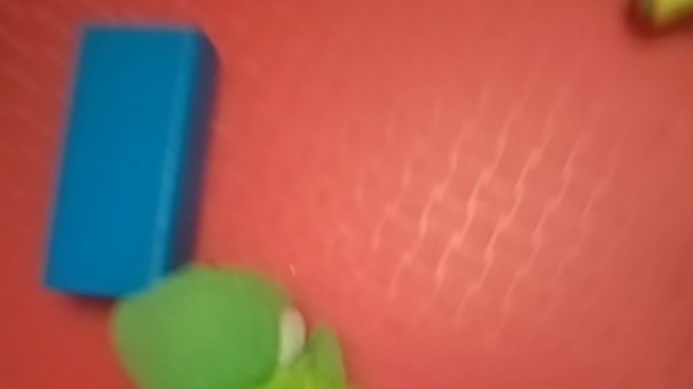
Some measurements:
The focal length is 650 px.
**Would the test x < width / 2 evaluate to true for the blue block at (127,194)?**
yes

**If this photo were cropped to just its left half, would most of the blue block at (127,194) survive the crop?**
yes

